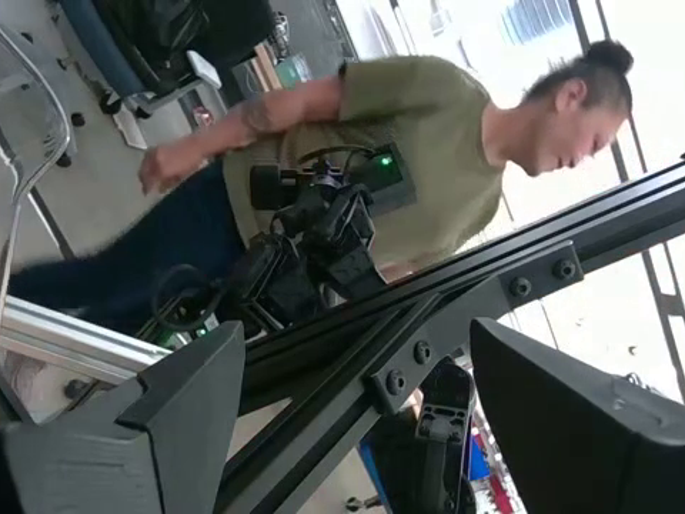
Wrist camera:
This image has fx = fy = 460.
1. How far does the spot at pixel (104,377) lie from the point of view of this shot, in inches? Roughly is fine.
Looking through the camera, the spot at pixel (104,377) is about 10 in away.
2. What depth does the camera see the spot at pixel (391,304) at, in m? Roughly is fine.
From where the picture was taken, the spot at pixel (391,304) is about 0.22 m away.
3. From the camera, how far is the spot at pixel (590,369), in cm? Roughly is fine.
The distance between the lens and the spot at pixel (590,369) is 8 cm.
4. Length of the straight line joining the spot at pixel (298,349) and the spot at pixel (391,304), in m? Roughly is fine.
As the crow flies, the spot at pixel (298,349) to the spot at pixel (391,304) is 0.05 m.
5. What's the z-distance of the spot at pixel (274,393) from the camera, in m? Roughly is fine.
The spot at pixel (274,393) lies at roughly 0.23 m from the camera.
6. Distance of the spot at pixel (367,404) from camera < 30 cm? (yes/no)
yes
